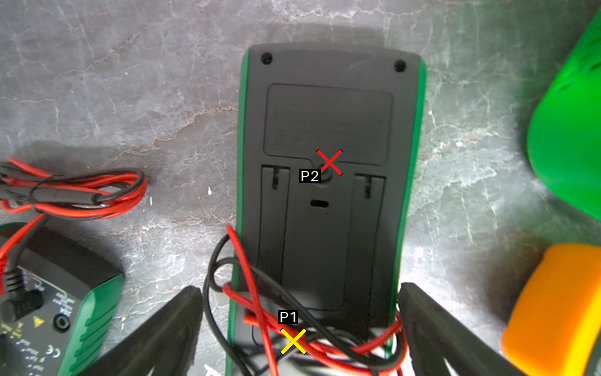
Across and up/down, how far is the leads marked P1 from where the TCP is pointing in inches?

0.1 inches left and 0.5 inches down

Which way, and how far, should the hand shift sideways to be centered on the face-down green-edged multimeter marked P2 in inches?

0.5 inches right

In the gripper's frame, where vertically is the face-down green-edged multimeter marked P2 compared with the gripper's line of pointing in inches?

2.1 inches up

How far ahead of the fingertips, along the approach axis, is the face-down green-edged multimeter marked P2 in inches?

1.0 inches

